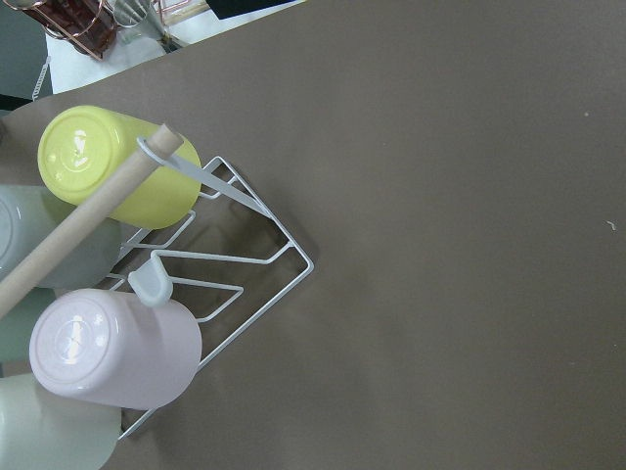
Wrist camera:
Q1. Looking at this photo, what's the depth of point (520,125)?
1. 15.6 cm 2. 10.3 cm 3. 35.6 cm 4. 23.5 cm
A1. 3

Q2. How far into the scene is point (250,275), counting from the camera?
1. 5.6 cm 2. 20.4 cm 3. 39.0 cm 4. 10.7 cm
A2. 3

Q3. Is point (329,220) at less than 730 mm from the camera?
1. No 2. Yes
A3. 2

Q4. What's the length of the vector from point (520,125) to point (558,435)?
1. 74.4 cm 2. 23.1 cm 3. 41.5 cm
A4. 2

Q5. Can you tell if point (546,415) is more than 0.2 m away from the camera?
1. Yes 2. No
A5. 1

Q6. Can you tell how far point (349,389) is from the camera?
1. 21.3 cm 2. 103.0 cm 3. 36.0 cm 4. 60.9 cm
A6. 3

